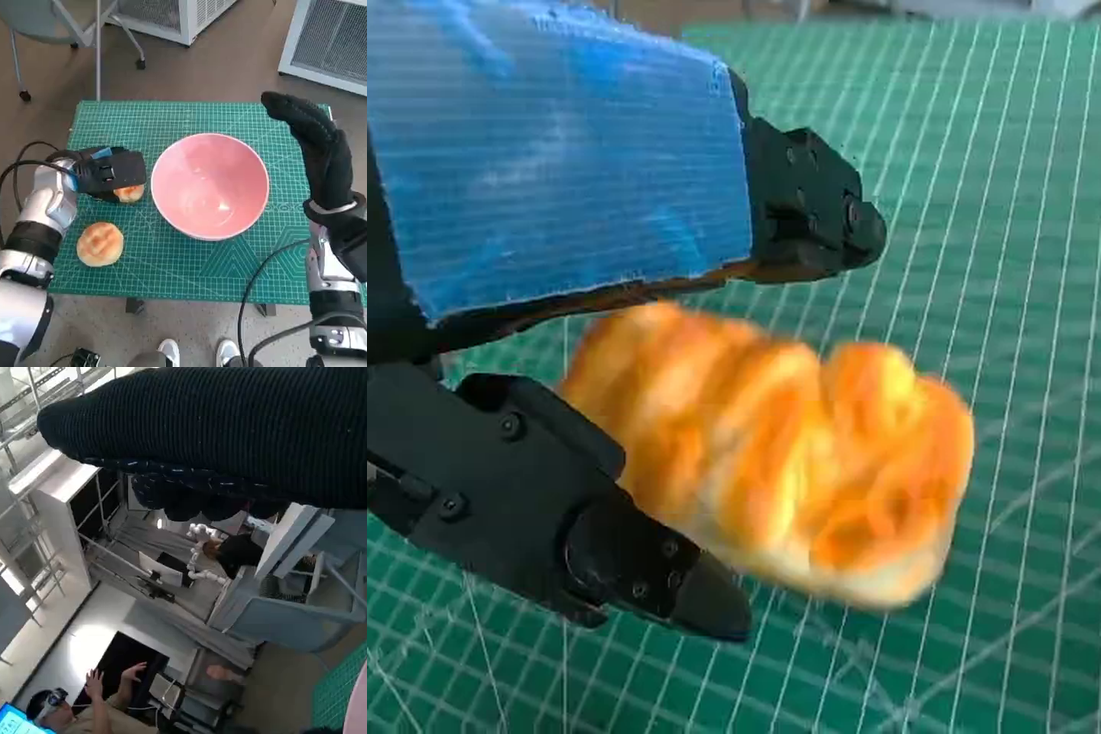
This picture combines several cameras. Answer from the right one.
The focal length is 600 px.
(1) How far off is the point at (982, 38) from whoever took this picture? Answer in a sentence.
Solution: The point at (982, 38) is at a depth of 25.8 cm.
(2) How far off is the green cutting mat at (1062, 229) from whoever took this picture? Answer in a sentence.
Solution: The green cutting mat at (1062, 229) is at a depth of 19.5 cm.
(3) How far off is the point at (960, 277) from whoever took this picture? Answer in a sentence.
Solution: The point at (960, 277) is at a depth of 19.4 cm.
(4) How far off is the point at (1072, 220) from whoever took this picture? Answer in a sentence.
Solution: The point at (1072, 220) is at a depth of 19.6 cm.
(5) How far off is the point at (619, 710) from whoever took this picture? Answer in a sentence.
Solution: The point at (619, 710) is at a depth of 14.8 cm.
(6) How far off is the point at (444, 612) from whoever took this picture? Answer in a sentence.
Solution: The point at (444, 612) is at a depth of 17.4 cm.
